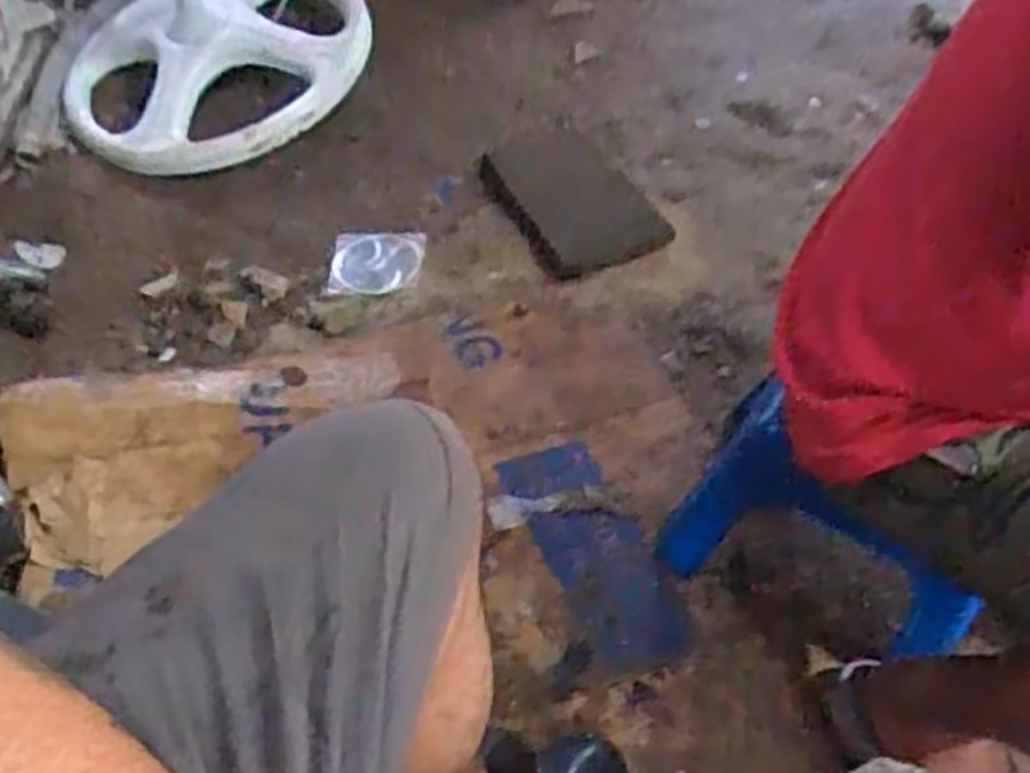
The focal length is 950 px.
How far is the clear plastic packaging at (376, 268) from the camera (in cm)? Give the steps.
Opposite edges: (329, 263), (423, 263)
Physical size ≈ 12.7 cm
Apparent size = 423 - 329 = 94 px
Distance = focal length · physical size / apparent size = 950 · 12.7 / 94 = 128.4 cm
